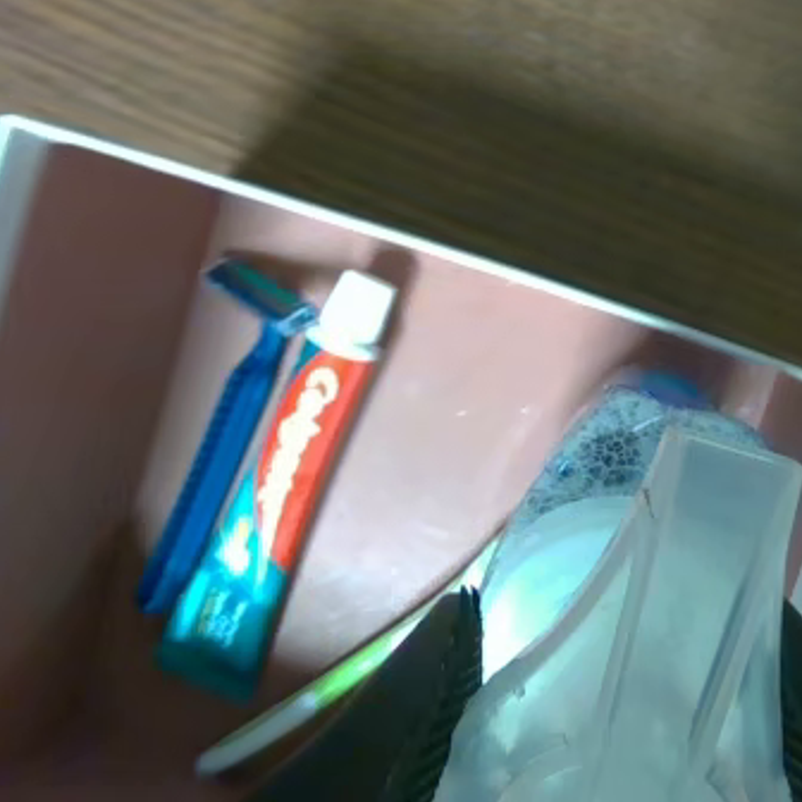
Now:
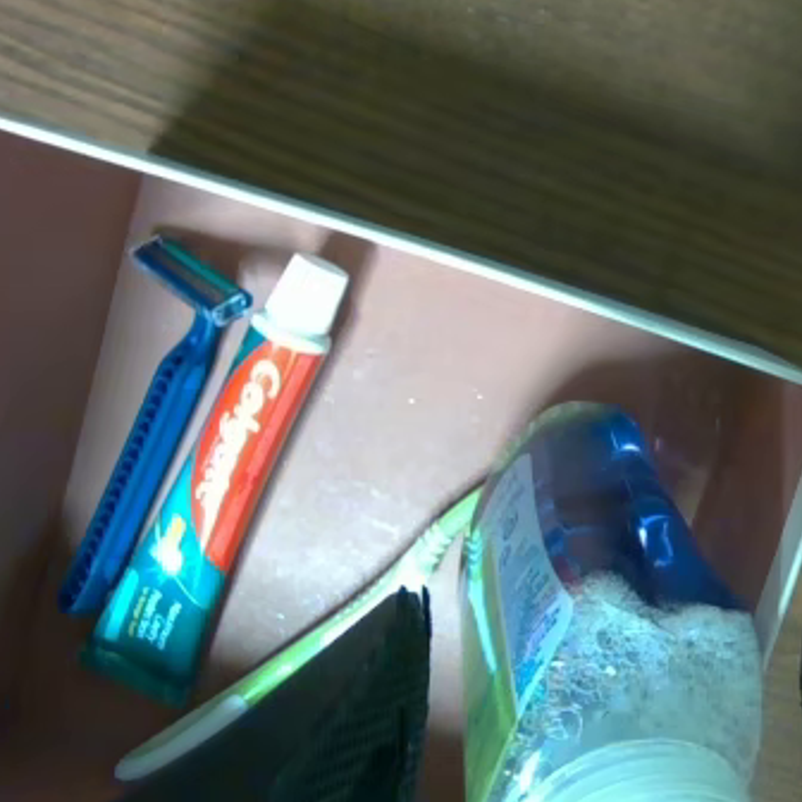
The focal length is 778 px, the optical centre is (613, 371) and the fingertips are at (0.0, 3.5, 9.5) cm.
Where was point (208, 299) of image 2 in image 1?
[276, 312]
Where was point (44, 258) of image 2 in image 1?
[139, 276]
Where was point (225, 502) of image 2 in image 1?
[286, 503]
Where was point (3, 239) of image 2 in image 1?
[111, 258]
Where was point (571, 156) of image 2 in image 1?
[619, 190]
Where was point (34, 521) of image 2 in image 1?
[108, 525]
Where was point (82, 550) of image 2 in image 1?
[158, 550]
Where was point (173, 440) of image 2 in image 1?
[240, 446]
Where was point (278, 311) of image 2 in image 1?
[329, 323]
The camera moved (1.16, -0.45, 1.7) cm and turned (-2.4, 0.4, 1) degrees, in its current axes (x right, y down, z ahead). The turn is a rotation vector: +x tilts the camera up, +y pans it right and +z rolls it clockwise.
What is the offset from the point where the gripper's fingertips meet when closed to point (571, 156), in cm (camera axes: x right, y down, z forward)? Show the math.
In image 1: (619, 190)
Lens distortion: small
Without the rotation = (619, 190) rotated by (2.4, -0.4, -1) degrees = (610, 155)
Parallax in x = 610 − 571 = 39 px
Pixels from centre = 610 − 613 = -3 px
Depth = (focal length × move right − pixels from centre × move ahead) ÷ parallax = (778 × 1.16 − (-3) × 1.7) ÷ 39 = (902.48 − (-5.1)) ÷ 39 = 907.58 ÷ 39 = 23.3 cm
Right of the camera = (x − centre x) × depth ÷ focal length = (571 − 613) × 23.3 ÷ 778 = -1.3 cm
Down from the camera = (y − centre y) × depth ÷ focal length = (156 − 371) × 23.3 ÷ 778 = -6.4 cm
Offset = (right, down, depth) − fingertips = (-1.3, -6.4, 23.3) − (0.0, 3.5, 9.5) = (-1.3, -9.9, 13.8) cm
Would the fingertips close on that exact spot? no
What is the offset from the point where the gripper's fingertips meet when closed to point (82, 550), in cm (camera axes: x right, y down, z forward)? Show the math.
In image 1: (158, 550)
Lens distortion: small
Without the rotation = (158, 550) rotated by (2.4, -0.4, -1) degrees = (158, 525)
Parallax in x = 158 − 82 = 76 px
Pixels from centre = 158 − 613 = -455 px
Depth = (focal length × move right − pixels from centre × move ahead) ÷ parallax = (778 × 1.16 − (-455) × 1.7) ÷ 76 = (902.48 − (-773.5)) ÷ 76 = 1675.98 ÷ 76 = 22.1 cm
Right of the camera ≈ -15.3 cm
Down from the camera ≈ 5.2 cm
Offset = (right, down, depth) − fingertips = (-15.3, 5.2, 22.1) − (0.0, 3.5, 9.5) = (-15.3, 1.7, 12.6) cm
Would the fingertips close on that exact spot? no
